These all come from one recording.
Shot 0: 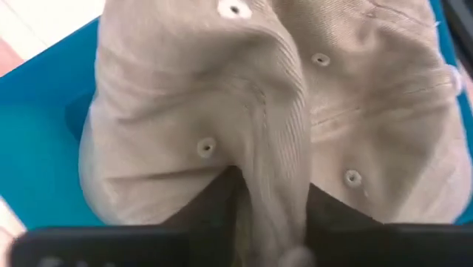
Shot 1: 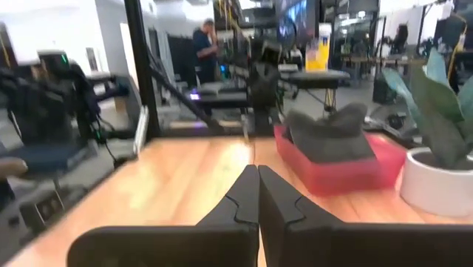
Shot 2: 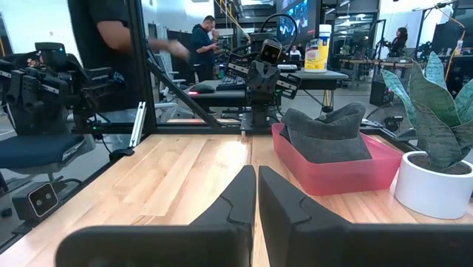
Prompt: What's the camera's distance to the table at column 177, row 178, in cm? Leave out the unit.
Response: 51.0

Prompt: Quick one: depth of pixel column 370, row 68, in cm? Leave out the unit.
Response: 462.9

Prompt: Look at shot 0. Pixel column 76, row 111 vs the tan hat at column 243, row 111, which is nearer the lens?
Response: tan hat at column 243, row 111

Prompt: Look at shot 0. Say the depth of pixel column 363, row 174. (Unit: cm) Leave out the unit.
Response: 11.7

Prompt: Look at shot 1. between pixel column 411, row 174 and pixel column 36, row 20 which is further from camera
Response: pixel column 36, row 20

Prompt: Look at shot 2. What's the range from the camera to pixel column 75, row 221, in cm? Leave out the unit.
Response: 38.3

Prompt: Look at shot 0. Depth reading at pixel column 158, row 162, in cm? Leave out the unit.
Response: 10.3

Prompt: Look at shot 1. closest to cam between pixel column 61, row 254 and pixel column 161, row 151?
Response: pixel column 61, row 254

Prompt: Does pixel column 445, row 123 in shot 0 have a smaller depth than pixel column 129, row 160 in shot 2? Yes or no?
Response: yes

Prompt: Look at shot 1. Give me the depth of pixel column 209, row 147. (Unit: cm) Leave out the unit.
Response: 70.4

